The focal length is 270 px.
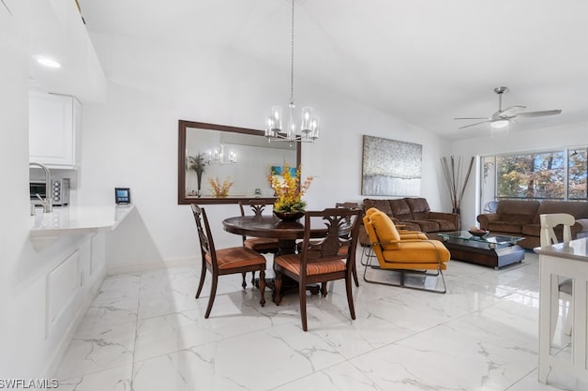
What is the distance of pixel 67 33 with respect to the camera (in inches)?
68.2

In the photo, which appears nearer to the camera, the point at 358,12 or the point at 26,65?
the point at 26,65

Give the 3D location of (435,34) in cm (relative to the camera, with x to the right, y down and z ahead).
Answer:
(165, -188, 318)

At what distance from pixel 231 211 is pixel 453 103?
172 inches

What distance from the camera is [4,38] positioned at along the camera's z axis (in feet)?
3.41

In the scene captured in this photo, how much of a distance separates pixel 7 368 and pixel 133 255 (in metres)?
2.61

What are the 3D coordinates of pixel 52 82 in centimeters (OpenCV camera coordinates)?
(-212, -100, 239)

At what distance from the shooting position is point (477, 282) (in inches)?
127

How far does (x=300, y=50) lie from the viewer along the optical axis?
3.87 metres

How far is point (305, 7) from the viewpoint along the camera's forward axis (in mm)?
3040

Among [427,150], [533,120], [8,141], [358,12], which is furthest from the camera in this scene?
[427,150]

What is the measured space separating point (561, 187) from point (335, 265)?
609 centimetres

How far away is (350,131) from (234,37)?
8.61ft

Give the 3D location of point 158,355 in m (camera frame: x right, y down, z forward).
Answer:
(-0.87, 1.03, 1.75)

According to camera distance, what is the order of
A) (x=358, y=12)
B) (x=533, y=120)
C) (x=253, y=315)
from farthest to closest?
(x=533, y=120) → (x=358, y=12) → (x=253, y=315)

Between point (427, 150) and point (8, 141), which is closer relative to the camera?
point (8, 141)

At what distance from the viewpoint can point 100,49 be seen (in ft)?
10.7

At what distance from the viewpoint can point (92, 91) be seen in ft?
8.94

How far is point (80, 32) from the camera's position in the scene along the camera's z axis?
202 cm

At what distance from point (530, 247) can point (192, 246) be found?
5.58 m

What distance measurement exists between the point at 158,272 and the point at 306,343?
2.45 meters

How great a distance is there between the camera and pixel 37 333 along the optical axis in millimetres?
1379

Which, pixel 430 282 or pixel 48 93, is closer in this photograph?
pixel 48 93
